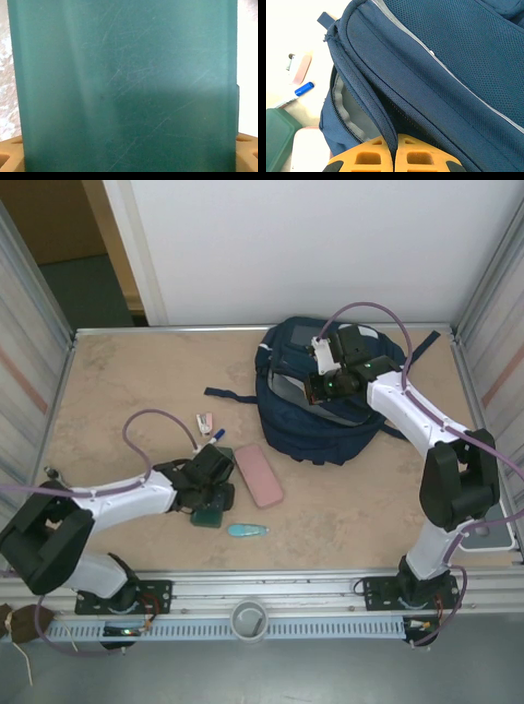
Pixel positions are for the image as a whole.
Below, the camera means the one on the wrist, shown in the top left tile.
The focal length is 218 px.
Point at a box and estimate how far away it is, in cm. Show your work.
Position in the image: (119, 66)
Edge pixels: (14, 61), (236, 61)
Size in pixels = 236 - 14 = 222 px
Real size ~ 6.3 cm
Depth = focal length * real size / size in pixels = 218 * 6.3 / 222 = 6.2 cm
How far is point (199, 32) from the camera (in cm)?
6.0
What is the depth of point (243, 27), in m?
0.102
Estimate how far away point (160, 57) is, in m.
0.061
